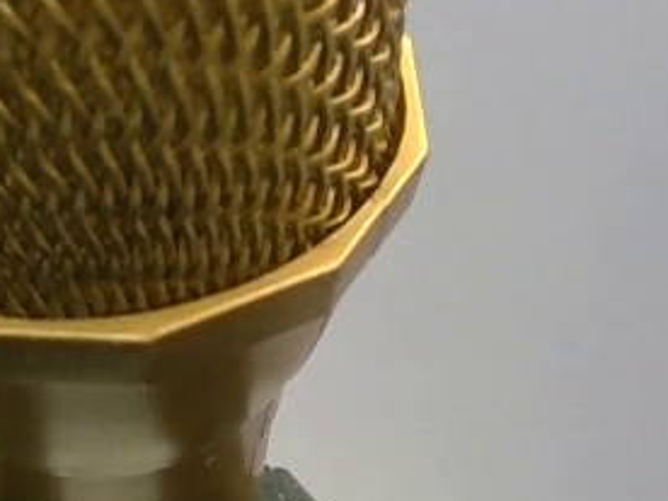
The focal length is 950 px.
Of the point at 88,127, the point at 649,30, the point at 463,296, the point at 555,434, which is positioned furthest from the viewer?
the point at 555,434

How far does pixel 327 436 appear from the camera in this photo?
0.771m

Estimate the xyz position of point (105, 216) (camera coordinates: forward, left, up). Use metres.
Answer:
(0.070, 0.017, 0.003)

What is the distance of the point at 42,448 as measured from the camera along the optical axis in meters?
0.083

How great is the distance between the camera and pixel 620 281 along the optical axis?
76.6cm

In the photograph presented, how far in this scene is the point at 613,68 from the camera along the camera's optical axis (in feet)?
2.303

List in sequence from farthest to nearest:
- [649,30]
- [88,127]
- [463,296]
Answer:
[463,296]
[649,30]
[88,127]

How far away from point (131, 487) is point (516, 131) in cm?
63.9

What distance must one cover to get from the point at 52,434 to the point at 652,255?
72.8cm

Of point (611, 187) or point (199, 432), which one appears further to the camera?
point (611, 187)

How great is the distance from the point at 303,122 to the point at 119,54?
15 millimetres

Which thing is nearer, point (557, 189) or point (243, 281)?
point (243, 281)

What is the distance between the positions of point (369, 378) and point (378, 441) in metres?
0.060

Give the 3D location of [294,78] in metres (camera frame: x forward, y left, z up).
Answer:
(0.072, 0.003, 0.012)

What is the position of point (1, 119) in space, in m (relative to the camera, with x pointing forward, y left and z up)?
(0.065, 0.023, 0.009)

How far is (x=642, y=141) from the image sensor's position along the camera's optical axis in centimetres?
72.5

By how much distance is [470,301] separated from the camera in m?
0.749

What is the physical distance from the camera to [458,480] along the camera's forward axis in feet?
2.656

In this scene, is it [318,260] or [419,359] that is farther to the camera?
[419,359]

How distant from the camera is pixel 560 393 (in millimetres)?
794

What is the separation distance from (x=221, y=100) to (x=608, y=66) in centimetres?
66.9

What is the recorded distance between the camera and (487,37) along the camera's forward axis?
26.67 inches

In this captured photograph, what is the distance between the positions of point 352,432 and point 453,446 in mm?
87
